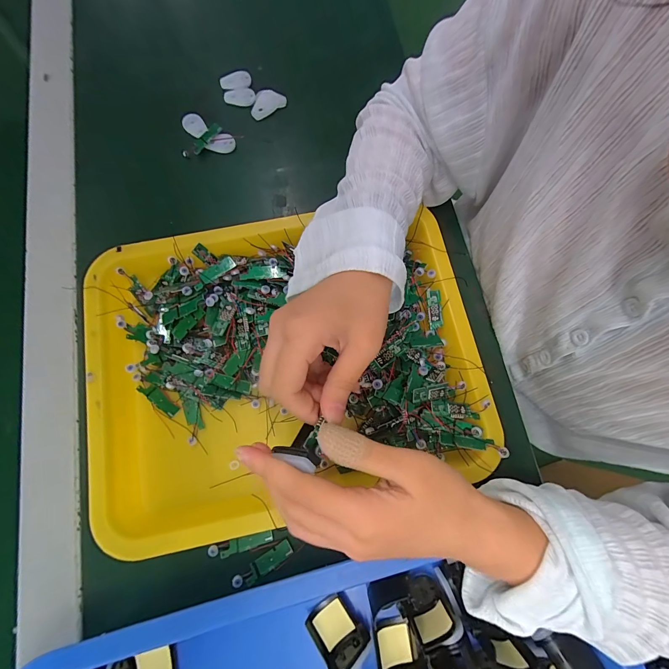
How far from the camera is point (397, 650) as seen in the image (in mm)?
246

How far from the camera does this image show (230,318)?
0.28 meters

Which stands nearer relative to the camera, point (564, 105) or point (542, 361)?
point (564, 105)

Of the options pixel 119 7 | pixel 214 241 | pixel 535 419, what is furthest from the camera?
pixel 119 7

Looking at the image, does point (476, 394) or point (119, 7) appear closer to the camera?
point (476, 394)

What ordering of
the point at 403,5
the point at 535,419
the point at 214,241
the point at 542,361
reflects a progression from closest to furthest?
the point at 542,361
the point at 214,241
the point at 535,419
the point at 403,5

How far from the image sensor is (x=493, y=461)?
0.25m

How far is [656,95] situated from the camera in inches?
6.01

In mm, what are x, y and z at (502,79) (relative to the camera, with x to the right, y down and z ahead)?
(109, -166, 204)

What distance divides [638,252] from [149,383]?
373 mm

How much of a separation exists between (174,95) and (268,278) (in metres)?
0.64

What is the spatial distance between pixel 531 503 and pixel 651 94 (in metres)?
0.23

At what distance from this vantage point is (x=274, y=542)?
265mm

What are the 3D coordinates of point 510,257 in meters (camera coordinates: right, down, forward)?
(0.139, -0.061, 0.248)

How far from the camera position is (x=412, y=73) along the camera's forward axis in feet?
0.83

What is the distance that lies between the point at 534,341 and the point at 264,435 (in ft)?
0.82

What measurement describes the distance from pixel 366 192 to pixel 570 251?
0.15 meters

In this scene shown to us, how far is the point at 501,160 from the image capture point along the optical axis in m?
0.26

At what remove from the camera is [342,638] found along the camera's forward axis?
0.24 metres

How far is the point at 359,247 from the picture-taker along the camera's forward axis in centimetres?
20.6

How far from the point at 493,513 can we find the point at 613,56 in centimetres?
24.4

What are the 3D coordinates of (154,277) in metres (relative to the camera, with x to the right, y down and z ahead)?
(-0.176, -0.056, 0.306)
